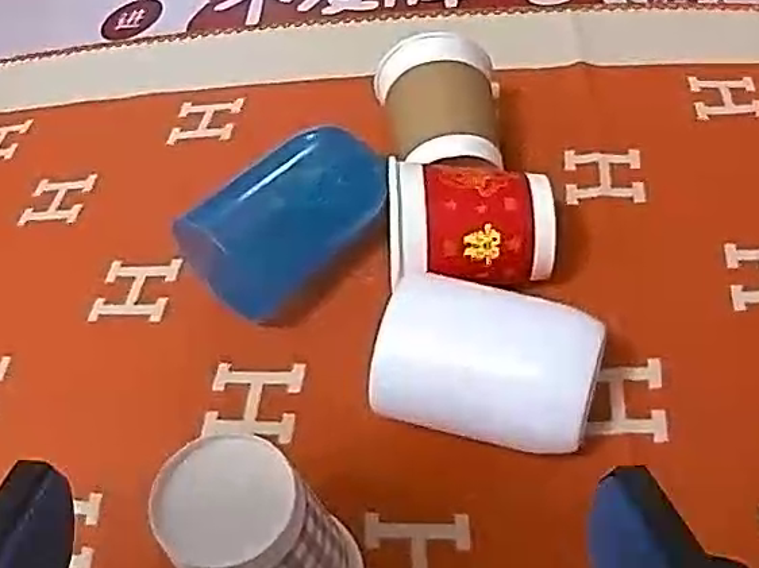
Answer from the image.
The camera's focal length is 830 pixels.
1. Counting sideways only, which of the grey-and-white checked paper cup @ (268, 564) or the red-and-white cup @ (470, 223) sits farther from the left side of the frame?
The red-and-white cup.
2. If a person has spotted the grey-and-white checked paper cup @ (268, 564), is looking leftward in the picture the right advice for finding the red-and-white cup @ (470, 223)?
No.
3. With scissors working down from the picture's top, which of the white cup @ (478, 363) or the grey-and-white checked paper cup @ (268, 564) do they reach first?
The white cup.
